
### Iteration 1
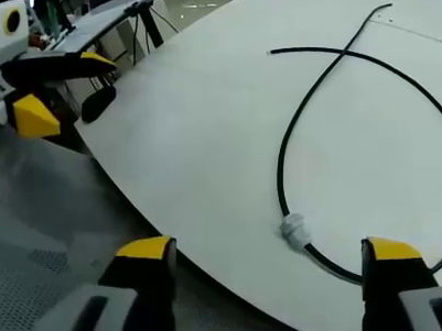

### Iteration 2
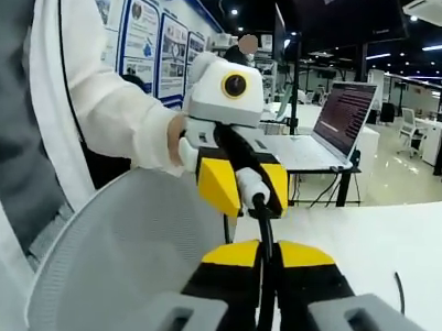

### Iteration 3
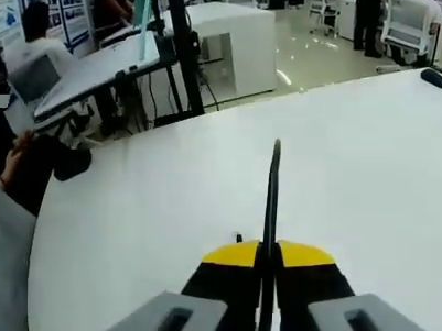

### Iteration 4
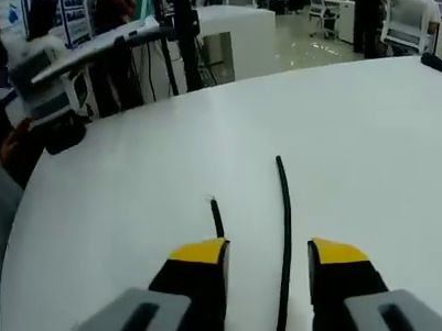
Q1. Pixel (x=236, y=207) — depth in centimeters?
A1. 23.8 centimeters.

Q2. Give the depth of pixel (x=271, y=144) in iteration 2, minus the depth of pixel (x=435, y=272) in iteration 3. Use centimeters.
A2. 62.5 centimeters.

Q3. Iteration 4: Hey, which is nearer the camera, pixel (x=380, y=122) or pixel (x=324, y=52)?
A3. Pixel (x=380, y=122).

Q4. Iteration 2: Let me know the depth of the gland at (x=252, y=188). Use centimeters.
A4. 14.7 centimeters.

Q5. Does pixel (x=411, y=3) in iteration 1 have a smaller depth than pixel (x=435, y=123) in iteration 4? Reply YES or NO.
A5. NO.

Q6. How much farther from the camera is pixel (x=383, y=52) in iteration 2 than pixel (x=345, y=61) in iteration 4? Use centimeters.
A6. 132.6 centimeters.

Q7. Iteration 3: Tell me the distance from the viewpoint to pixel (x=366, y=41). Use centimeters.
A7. 237.2 centimeters.

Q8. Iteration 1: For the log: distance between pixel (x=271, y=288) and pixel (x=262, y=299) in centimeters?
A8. 1.3 centimeters.

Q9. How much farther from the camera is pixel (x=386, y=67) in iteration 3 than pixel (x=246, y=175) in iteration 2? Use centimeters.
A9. 189.2 centimeters.

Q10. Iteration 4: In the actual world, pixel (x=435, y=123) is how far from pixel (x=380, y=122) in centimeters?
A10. 11.7 centimeters.

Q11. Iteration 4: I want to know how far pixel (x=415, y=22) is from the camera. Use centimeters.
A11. 128.4 centimeters.

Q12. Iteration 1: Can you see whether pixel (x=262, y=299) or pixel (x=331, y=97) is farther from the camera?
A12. Pixel (x=331, y=97).

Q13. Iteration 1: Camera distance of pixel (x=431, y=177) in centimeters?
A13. 17.1 centimeters.

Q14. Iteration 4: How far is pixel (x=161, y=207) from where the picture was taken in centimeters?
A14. 25.5 centimeters.

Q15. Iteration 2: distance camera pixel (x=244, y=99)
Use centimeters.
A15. 23.2 centimeters.

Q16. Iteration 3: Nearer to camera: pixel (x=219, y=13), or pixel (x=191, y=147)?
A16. Pixel (x=191, y=147).

